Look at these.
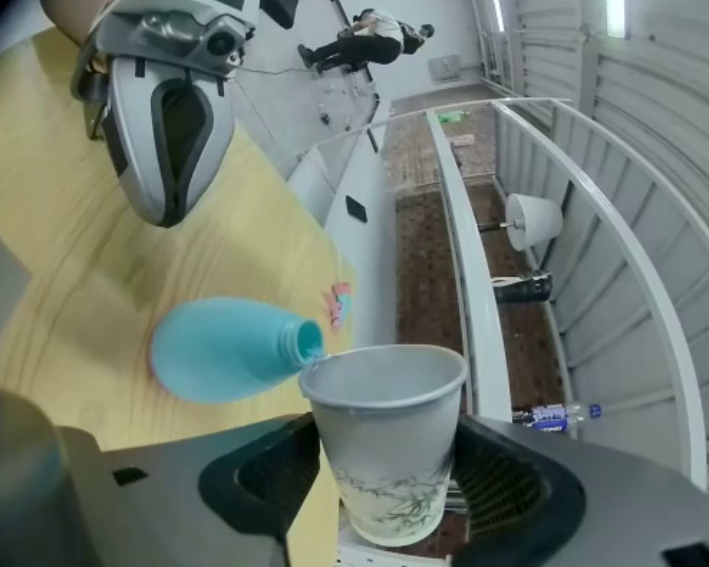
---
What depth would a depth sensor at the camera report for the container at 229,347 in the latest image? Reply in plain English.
From the lens, the container at 229,347 in the latest image is about 10.8 centimetres away.
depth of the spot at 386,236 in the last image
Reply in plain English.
The depth of the spot at 386,236 in the last image is 123.0 centimetres.
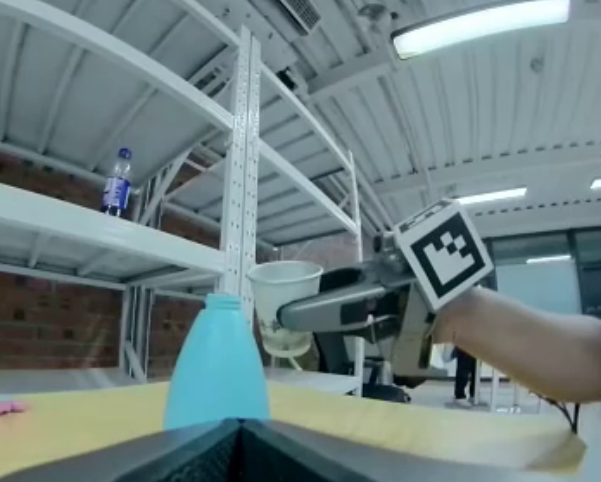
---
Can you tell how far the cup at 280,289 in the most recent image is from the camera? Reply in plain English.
Measured from the camera, the cup at 280,289 in the most recent image is 22.9 centimetres away.
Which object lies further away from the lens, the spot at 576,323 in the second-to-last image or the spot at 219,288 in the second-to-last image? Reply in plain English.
Between the spot at 576,323 in the second-to-last image and the spot at 219,288 in the second-to-last image, the one lying at greater depth is the spot at 576,323 in the second-to-last image.
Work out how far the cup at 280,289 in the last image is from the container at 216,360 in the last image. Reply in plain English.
The vector from the cup at 280,289 in the last image to the container at 216,360 in the last image has a length of 9.9 centimetres.
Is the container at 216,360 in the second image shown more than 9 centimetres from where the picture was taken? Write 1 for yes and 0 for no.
1
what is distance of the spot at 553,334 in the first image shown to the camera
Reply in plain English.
The range from the camera to the spot at 553,334 in the first image shown is 69.4 centimetres.
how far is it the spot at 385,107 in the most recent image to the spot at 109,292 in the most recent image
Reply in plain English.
The real-world distance between the spot at 385,107 in the most recent image and the spot at 109,292 in the most recent image is approximately 272.2 centimetres.
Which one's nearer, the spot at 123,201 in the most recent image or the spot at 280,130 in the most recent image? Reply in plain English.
The nearer to the camera, of the spot at 123,201 in the most recent image and the spot at 280,130 in the most recent image, is the spot at 123,201 in the most recent image.
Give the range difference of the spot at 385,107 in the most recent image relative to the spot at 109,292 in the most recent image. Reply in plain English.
Depth-wise, the spot at 385,107 in the most recent image exceeds the spot at 109,292 in the most recent image by 164.7 centimetres.
